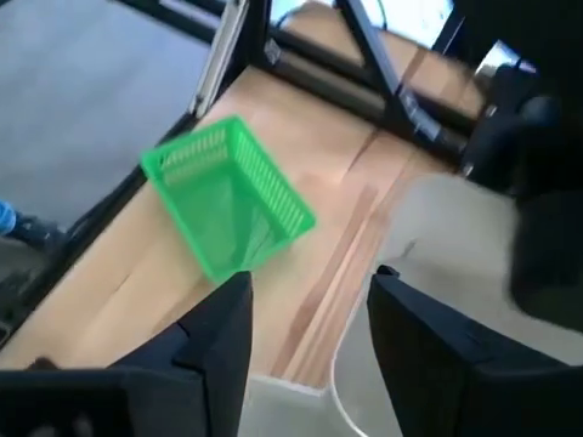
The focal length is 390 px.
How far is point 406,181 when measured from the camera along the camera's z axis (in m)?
0.475

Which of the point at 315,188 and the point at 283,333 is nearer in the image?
the point at 283,333

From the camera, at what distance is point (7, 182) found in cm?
127.3

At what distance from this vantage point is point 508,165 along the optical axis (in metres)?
0.468

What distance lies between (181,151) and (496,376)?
15.11 inches

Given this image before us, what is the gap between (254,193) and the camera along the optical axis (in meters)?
0.434

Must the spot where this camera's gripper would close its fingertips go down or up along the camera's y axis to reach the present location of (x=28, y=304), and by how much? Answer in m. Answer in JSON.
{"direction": "down", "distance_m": 0.059}

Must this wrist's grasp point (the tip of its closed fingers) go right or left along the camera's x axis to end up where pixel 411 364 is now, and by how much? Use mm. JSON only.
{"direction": "right", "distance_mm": 18}

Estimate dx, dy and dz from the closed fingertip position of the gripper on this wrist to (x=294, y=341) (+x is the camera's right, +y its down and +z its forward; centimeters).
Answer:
(-0.4, 9.8, 26.5)

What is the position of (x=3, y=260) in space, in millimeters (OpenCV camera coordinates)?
(-886, 128, 1167)

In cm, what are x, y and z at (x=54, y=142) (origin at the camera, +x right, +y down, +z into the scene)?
(-84.5, -27.0, 136.4)

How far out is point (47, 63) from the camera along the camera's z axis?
1522mm

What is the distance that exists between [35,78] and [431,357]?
182.7 centimetres

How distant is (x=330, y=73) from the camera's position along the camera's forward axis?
1.726 ft

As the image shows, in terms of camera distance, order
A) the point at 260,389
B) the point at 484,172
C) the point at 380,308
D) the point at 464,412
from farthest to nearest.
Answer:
the point at 484,172
the point at 260,389
the point at 380,308
the point at 464,412

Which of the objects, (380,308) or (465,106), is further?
(465,106)

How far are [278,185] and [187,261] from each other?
12.0 cm

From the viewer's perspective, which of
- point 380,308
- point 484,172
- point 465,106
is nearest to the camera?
point 380,308

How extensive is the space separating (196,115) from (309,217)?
210mm

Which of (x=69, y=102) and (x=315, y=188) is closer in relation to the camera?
(x=315, y=188)

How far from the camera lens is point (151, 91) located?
1519 mm

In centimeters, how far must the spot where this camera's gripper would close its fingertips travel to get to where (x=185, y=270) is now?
30.4

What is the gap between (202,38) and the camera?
1.706 feet

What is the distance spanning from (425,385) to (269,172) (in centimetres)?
34.0

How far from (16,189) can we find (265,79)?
1.157 metres

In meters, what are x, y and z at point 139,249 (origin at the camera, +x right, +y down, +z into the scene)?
(-0.154, 0.031, 0.393)

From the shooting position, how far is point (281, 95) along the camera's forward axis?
511mm
